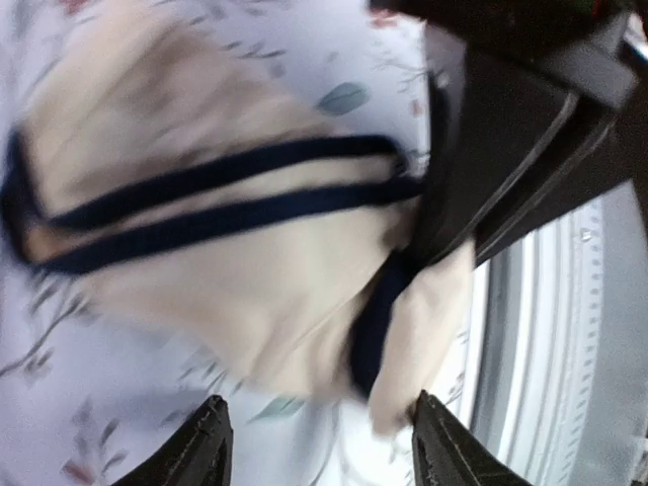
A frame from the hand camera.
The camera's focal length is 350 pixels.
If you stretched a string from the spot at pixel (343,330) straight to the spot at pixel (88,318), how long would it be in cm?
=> 8.2 centimeters
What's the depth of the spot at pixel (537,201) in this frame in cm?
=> Looks like 7.6 centimeters.
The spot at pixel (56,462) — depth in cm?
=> 7.2 centimeters from the camera.
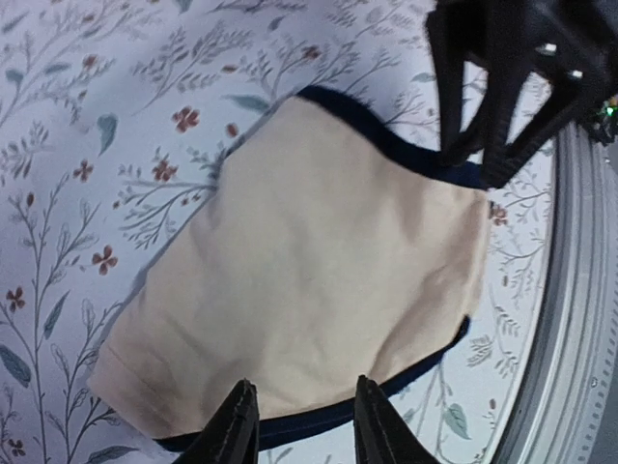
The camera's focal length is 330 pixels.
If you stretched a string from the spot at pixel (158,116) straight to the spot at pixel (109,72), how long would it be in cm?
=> 5.7 centimeters
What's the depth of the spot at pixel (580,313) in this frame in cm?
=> Looks like 21.9 centimeters.
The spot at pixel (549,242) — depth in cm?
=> 24.5 centimeters from the camera.
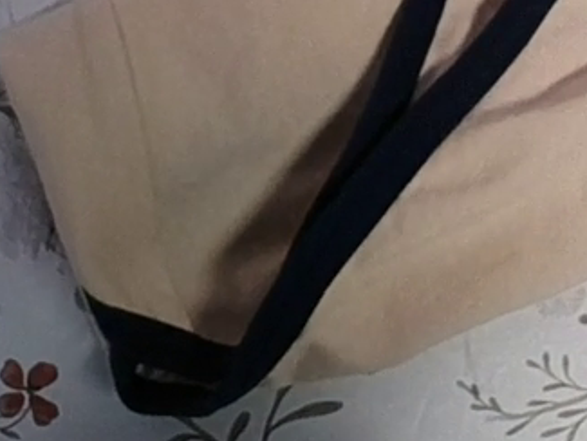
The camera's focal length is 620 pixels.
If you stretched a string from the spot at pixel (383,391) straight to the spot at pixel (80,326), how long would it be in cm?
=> 6.2 centimeters
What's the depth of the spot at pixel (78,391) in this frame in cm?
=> Looks like 11.3 centimeters.
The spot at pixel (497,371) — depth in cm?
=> 12.3 centimeters from the camera.
